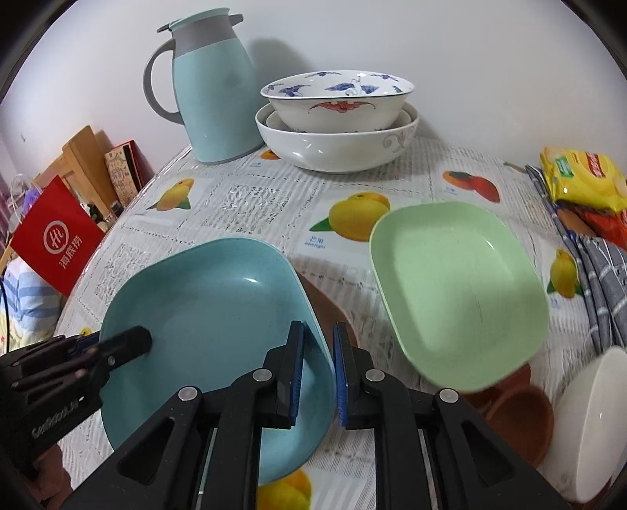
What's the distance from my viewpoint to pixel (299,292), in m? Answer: It's about 0.129 m away.
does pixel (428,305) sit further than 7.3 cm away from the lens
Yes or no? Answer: yes
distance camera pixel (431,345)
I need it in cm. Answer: The depth is 14.7 cm.
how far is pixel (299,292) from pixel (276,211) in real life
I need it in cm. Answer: They're about 12.6 cm apart.
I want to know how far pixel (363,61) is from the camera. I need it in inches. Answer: It's 10.2 in away.
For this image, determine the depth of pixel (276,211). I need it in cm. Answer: The depth is 23.0 cm.
